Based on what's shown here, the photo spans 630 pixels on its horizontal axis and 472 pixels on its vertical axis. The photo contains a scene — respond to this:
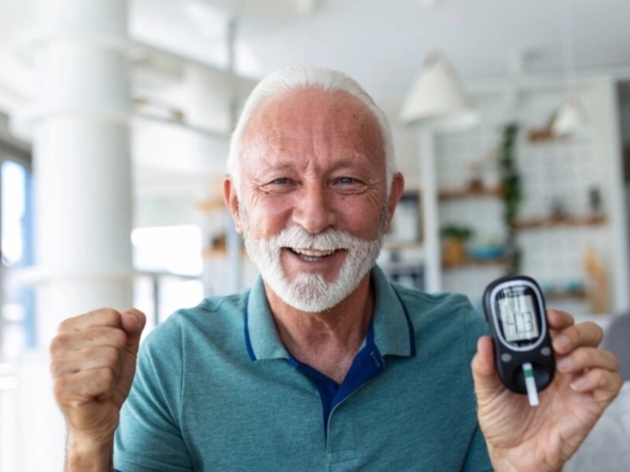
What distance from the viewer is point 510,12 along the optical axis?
18.6 ft

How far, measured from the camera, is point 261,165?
4.69ft

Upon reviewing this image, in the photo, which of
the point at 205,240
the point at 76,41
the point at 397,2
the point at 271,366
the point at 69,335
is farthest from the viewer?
the point at 205,240

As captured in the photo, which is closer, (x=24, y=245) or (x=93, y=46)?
(x=93, y=46)

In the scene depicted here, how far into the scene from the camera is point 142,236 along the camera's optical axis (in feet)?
32.3

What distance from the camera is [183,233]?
9846 mm

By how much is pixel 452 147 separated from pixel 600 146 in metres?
1.26

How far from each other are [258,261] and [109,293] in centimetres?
194

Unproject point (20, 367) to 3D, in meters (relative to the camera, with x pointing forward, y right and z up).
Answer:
(2.95, -1.10, -0.49)

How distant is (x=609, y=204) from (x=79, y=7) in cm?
521

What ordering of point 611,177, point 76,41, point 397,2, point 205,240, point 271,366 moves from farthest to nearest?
point 205,240 > point 611,177 > point 397,2 > point 76,41 > point 271,366

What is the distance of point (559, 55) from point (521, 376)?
615 cm

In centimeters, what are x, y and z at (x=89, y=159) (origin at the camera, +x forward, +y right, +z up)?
(317, -90, 30)

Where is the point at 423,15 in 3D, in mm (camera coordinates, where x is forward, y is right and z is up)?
(5650, 754, 1541)

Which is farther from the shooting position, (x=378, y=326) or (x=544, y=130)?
(x=544, y=130)

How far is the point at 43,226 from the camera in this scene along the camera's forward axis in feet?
10.4

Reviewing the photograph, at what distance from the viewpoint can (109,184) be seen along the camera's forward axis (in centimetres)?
321

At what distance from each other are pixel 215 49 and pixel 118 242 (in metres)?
3.28

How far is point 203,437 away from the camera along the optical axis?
1309mm

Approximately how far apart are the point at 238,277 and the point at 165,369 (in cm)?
398

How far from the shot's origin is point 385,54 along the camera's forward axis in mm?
6493

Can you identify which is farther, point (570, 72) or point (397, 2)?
point (570, 72)

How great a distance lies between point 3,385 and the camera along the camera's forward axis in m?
5.92
